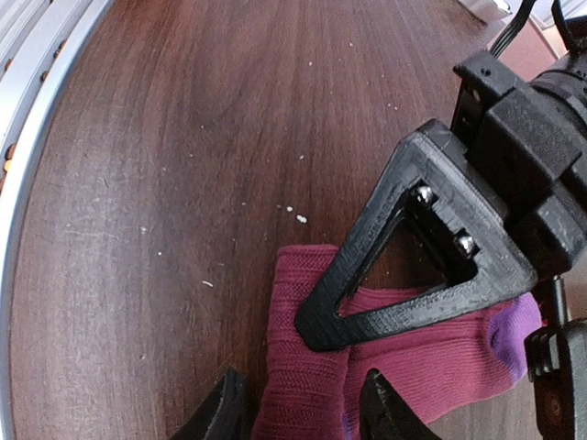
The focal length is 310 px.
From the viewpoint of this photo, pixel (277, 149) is 15 centimeters away.
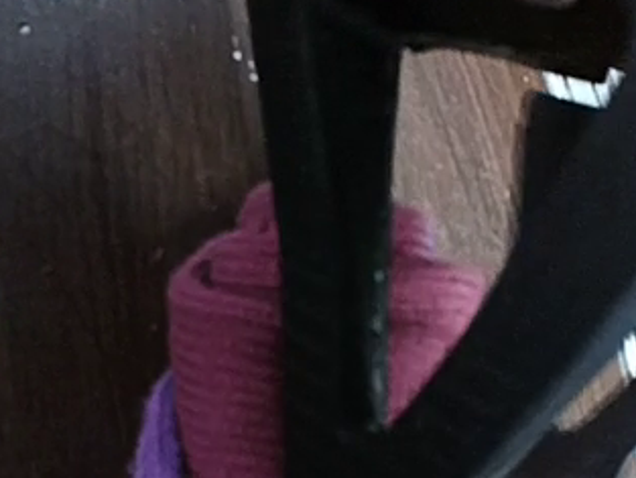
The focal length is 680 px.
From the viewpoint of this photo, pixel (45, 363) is 10 centimeters away.
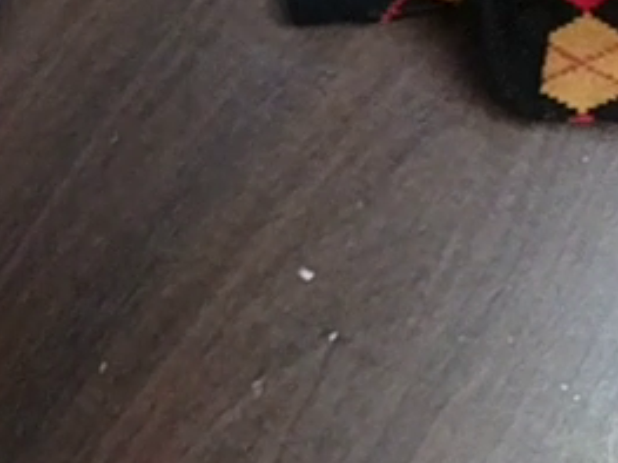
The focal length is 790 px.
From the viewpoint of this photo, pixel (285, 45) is 27 centimeters away.
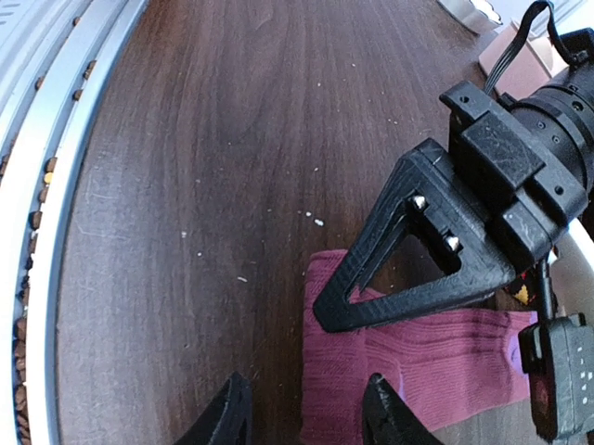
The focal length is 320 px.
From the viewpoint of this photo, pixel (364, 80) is 23 centimeters away.
